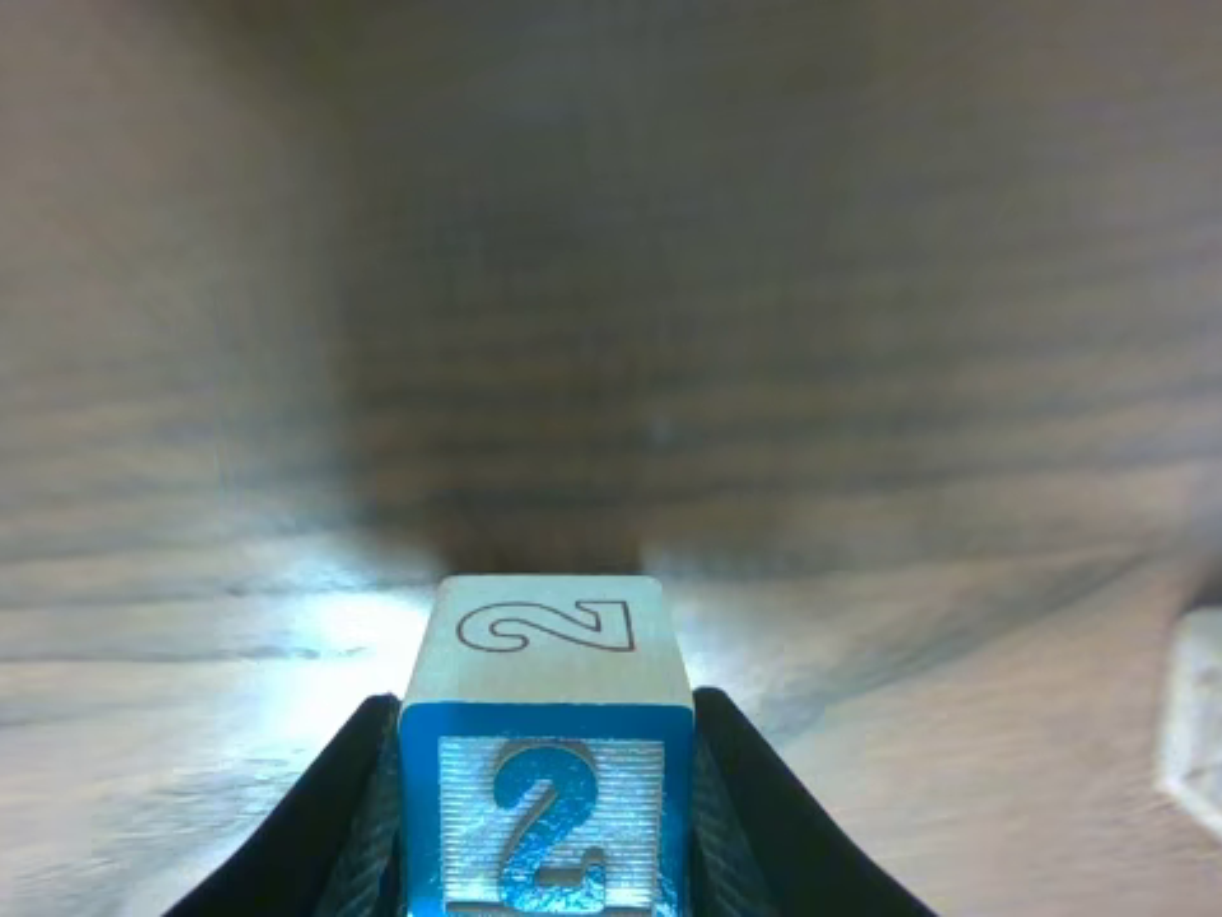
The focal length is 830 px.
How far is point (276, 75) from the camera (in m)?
0.116
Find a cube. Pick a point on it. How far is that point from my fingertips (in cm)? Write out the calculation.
Where the fingertips would meet: pixel (530, 758), depth: about 9.5 cm
Cube: pixel (548, 701), depth: about 8.0 cm
Forward = object depth - fingertip depth = 8.0 - 9.5 = -1.5 cm
Right of the fingertips: about 0.2 cm
Down from the fingertips: about -1.1 cm
Straight-line distance = sqrt(forward^2 + right^2 + down^2) = sqrt((-1.5)^2 + 0.2^2 + (-1.1)^2) = 1.9 cm
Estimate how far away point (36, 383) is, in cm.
12.5
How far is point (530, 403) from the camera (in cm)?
12.3
